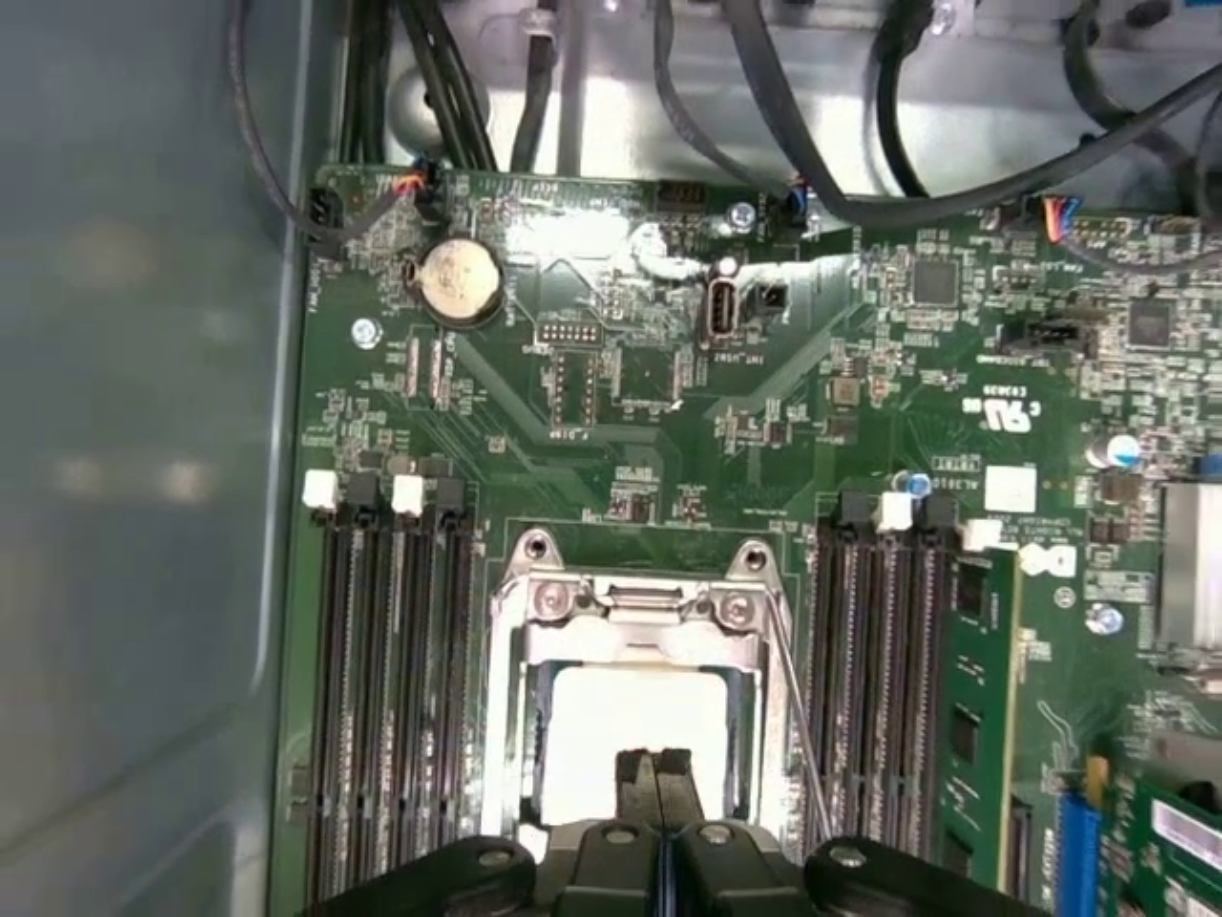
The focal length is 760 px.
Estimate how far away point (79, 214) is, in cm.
11.3
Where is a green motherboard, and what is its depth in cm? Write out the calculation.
Location: (898, 409)
Opposite edges: (293, 543), (1159, 543)
Size in the image = 1159 − 293 = 866 px
Real size ≈ 22.6 cm
Depth = focal length × real size ÷ size in the image = 760 × 22.6 ÷ 866 = 19.8 cm
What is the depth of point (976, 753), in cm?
17.3
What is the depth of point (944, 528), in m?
0.187
